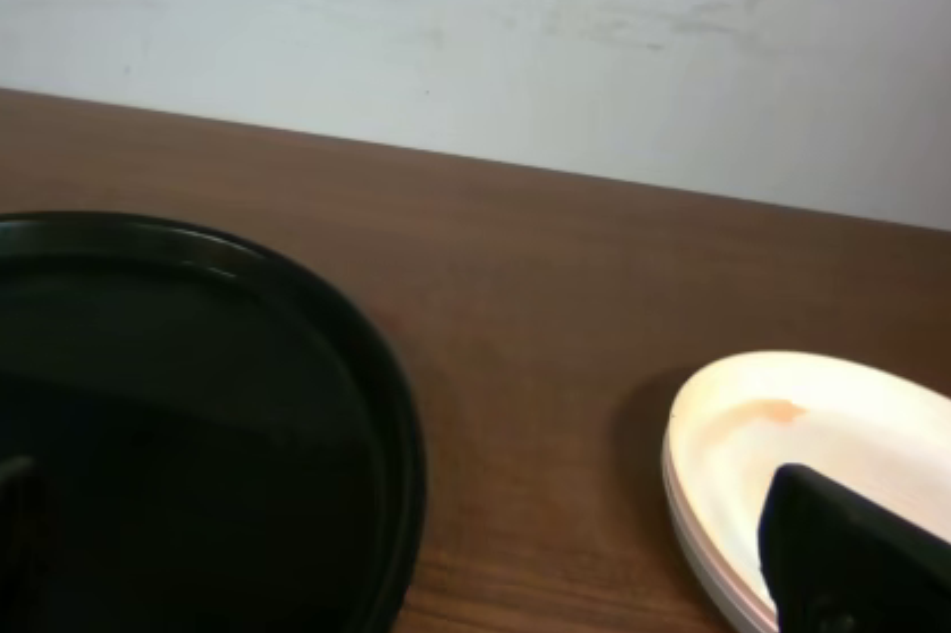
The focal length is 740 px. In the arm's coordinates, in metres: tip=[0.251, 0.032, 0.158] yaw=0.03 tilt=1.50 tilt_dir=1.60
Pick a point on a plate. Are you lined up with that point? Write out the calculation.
Plate: pixel (770, 409)
Going straight down, the gripper lands: below the picture
Offset right in the picture ~ 0.187 m
Offset up in the picture ~ 0.200 m
Picture right, in the arm's axes = (cos(yaw), sin(yaw)) = (cos(0.03), sin(0.03)) = (1.000, 0.030)
Picture up, in the arm's axes = (-sin(yaw), cos(yaw)) = (-0.030, 1.000)
Move = offset right * picture right + offset up * picture up = 0.187 * (1.000, 0.030) + 0.200 * (-0.030, 1.000) = (0.181, 0.206) m
New position = tip + move = (0.251, 0.032) + (0.181, 0.206) = (0.432, 0.238) m
Length of the move = sqrt(0.181**2 + 0.206**2) = 0.274 m
Lined up (within 0.02 m)? 0.274 >= 0.02, so no
